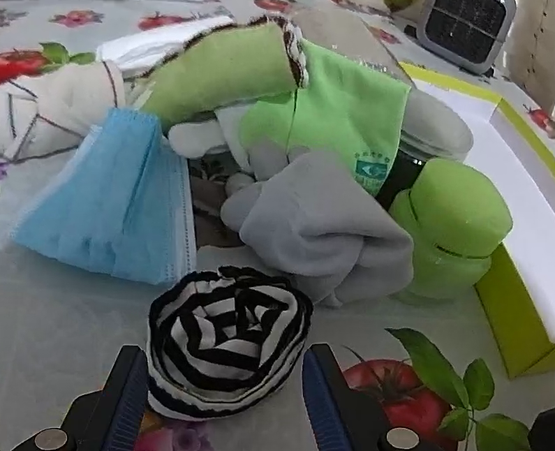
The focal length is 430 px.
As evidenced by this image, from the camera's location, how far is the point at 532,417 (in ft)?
0.60

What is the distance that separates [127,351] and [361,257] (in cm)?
10.0

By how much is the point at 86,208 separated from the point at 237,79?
0.329 ft

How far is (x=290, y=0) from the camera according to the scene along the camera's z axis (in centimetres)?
54.3

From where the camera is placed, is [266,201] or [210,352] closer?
[210,352]

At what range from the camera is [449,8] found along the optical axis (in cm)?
49.3

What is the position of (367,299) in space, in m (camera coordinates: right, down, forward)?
(0.045, 0.036, 0.209)

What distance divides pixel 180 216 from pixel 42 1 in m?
0.39

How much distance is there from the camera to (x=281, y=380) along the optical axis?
157mm

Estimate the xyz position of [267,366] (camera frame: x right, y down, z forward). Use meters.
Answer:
(-0.003, 0.052, 0.152)

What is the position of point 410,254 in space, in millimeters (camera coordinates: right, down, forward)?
(54, 11, 170)

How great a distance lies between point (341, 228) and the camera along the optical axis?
16.7 cm

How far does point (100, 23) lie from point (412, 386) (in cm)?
40.3

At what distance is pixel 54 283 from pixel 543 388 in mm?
261

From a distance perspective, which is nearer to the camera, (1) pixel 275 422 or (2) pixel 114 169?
(1) pixel 275 422

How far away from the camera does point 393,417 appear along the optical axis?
0.17m

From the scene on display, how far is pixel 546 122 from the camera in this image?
0.50 metres

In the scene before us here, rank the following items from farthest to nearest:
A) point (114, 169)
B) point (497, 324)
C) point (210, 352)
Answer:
point (497, 324), point (114, 169), point (210, 352)

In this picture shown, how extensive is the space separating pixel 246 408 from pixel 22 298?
106 mm

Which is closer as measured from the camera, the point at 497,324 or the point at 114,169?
the point at 114,169

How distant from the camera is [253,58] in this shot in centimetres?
20.4

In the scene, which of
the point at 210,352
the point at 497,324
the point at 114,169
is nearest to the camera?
the point at 210,352

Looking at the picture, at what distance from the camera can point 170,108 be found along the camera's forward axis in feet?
0.72
